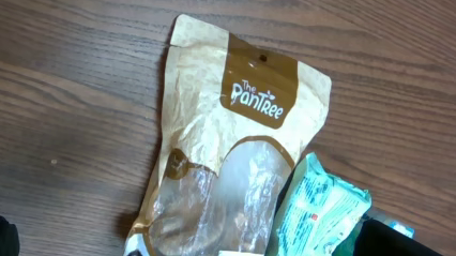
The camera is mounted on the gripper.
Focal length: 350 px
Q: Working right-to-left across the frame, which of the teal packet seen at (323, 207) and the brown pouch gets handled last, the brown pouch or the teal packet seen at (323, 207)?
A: the brown pouch
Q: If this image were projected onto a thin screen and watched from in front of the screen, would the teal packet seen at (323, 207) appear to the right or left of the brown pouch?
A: right
